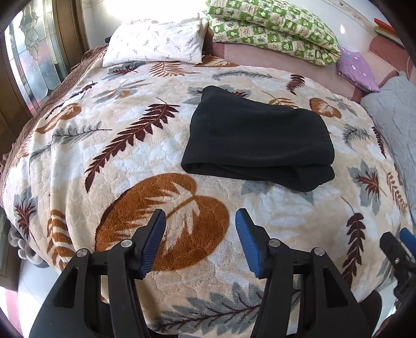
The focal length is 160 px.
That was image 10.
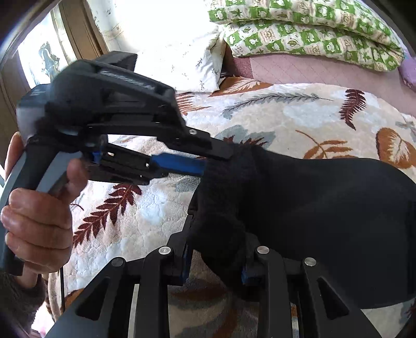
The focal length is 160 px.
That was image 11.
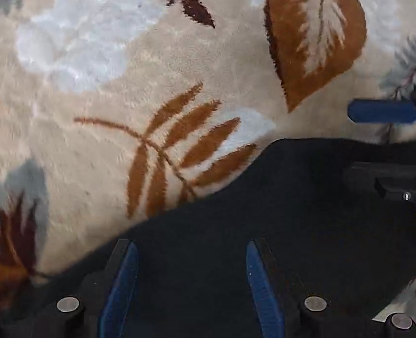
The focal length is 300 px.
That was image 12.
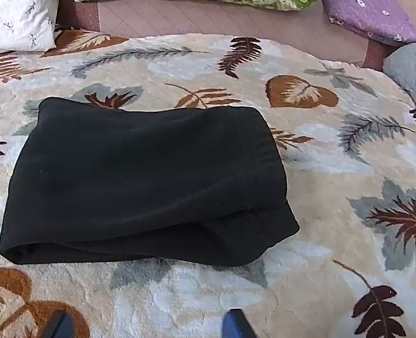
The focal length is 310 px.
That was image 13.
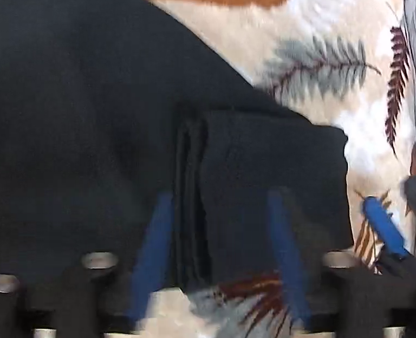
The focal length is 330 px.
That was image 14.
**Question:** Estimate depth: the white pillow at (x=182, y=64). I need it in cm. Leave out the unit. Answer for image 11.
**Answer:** 34.1

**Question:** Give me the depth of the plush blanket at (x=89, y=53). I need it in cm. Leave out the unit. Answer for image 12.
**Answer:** 17.1

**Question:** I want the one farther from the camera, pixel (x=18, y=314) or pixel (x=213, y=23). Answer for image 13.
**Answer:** pixel (x=213, y=23)

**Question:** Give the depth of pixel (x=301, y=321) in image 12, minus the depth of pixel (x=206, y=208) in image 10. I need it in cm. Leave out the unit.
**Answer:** -9.5

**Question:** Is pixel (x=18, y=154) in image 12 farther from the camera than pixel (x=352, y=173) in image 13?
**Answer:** no

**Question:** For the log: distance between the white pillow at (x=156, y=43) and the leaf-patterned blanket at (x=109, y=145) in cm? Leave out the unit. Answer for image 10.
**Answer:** 43.4

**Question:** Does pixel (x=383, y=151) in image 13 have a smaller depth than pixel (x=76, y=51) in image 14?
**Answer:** no

